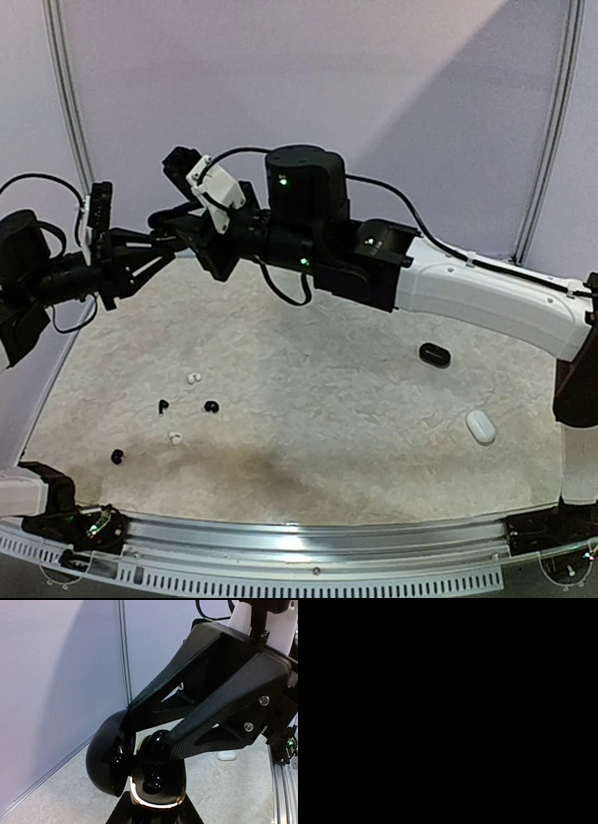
Estimate depth: the glossy black earbud at x=156, y=744. Roughly is fine. -> 0.09 m
As seen in the photo, which lies farther from the camera: pixel x=79, y=795 or pixel x=263, y=680? -> pixel x=79, y=795
Which is the more distant of pixel x=154, y=619 and the open black charging case at x=156, y=785? -> pixel x=154, y=619
So how far away from us is pixel x=7, y=780 in this picture? Roughly is fine. -> 0.45 m
Quick one: pixel x=99, y=723 nearer the lens than pixel x=257, y=759? -> no
From where this photo was taken, how far away is pixel x=107, y=636? Roughly is fine. -> 0.82 m
